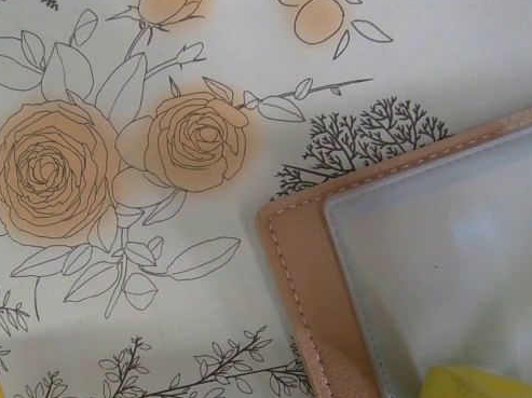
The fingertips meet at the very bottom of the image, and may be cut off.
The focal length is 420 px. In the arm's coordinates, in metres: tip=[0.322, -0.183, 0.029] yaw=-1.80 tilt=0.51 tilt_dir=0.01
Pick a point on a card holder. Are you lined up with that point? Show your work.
Card holder: at (369, 334)
Spot straight below the gripper: (219, 372)
Error right in the image ≈ 0.037 m
Error up in the image ≈ 0.011 m
Image right, in the arm's axes = (cos(yaw), sin(yaw)) = (cos(-1.80), sin(-1.80)) = (-0.227, -0.974)
Image up, in the arm's axes = (-sin(yaw), cos(yaw)) = (0.974, -0.227)
Move = error right * image right + error up * image up = 0.037 * (-0.227, -0.974) + 0.011 * (0.974, -0.227) = (0.002, -0.039) m
New position = tip + move = (0.322, -0.183) + (0.002, -0.039) = (0.324, -0.222) m
Distance to move = sqrt(0.002^2 + (-0.039)^2) = 0.039 m
Lined up (within 0.02 m)? 0.039 >= 0.02, so no
